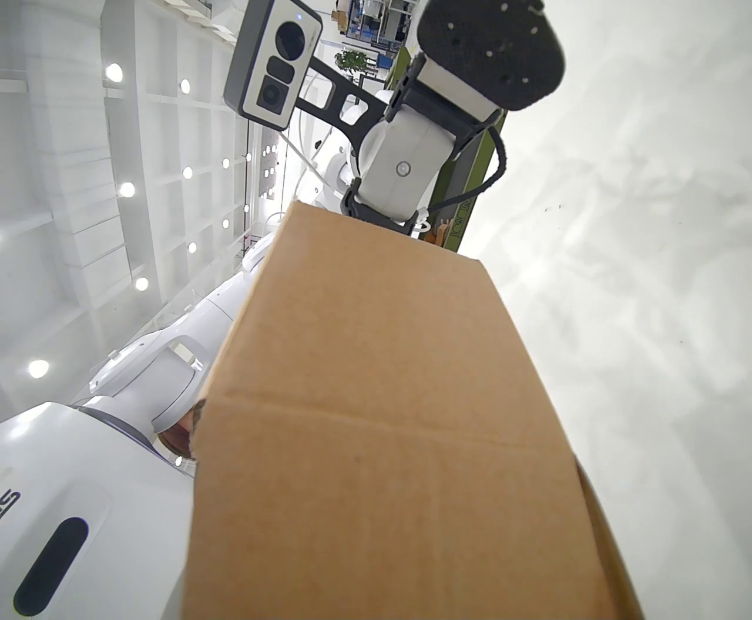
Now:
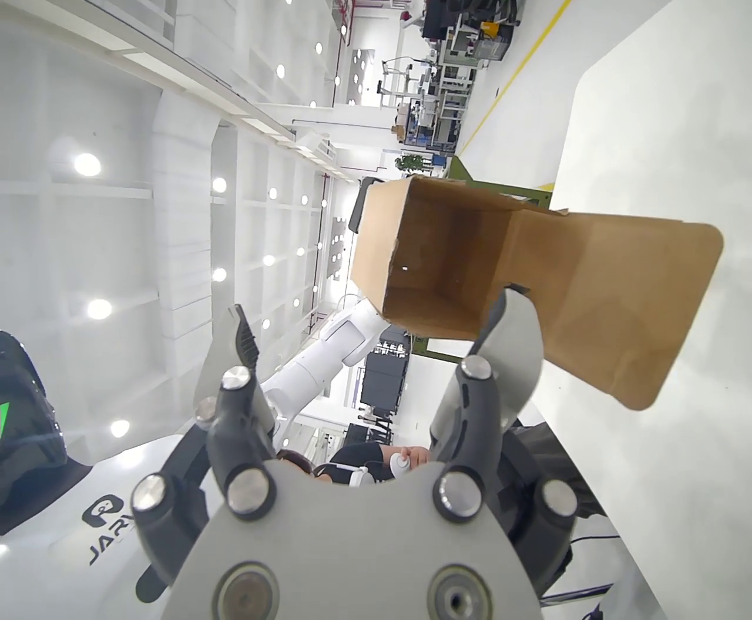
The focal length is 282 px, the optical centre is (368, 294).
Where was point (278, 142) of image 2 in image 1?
[189, 17]
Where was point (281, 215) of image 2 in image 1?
[197, 115]
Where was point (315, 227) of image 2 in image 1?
[242, 134]
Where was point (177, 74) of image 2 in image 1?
out of view
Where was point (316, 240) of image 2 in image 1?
[244, 150]
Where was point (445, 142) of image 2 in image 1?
[392, 41]
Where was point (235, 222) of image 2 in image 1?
[138, 122]
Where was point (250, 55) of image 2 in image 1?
out of view
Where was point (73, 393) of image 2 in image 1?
out of view
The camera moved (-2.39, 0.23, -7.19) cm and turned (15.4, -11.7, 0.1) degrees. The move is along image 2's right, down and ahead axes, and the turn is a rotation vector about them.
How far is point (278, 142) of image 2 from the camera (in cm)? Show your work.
Same point in image 1: (189, 17)
Lens distortion: too large to triangulate
Estimated depth ≈ 520.2 cm
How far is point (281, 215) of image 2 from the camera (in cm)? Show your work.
Same point in image 1: (197, 115)
Lens distortion: small
Without the rotation = (197, 115) rotated by (-15.4, 11.7, -0.1) degrees = (282, 218)
Parallax in y = 218 - 215 = 3 px, too small to triangulate
Estimated depth ≈ 563.2 cm
